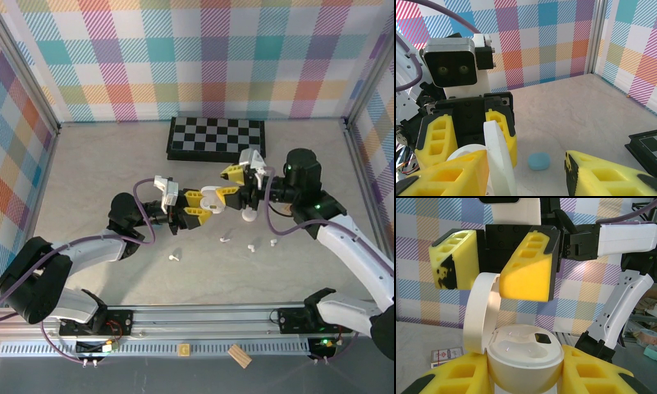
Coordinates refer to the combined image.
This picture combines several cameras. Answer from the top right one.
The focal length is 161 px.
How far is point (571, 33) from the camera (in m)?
0.750
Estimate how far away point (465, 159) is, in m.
0.079
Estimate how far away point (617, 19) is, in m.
0.655
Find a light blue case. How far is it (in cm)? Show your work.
Pixel: (538, 161)
Opposite edges: (527, 161), (550, 161)
Span in pixels = 550 - 527 = 23 px
Physical span ≈ 5.8 cm
Distance from the camera = focal length × physical span / span in pixels = 161 × 5.8 / 23 = 40.6 cm
